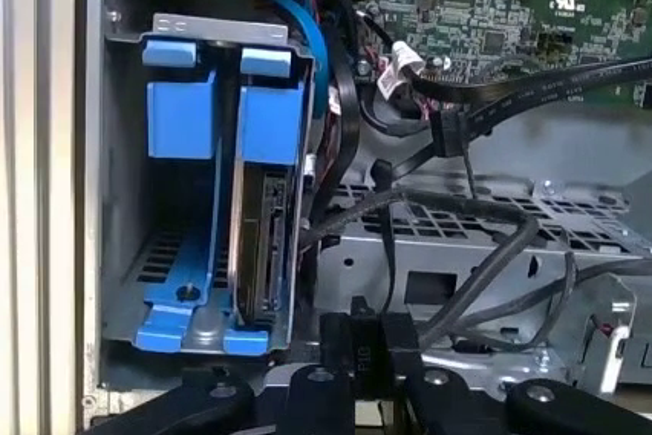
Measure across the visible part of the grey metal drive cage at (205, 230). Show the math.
True size ≈ 12.2 cm
Edge pixels: (199, 355), (216, 18)
Size in pixels = sqrt((216 - 199)^2 + (355 - 18)^2) = 337 px
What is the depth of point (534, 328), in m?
0.287
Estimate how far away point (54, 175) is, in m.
0.364
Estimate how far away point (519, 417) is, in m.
0.105
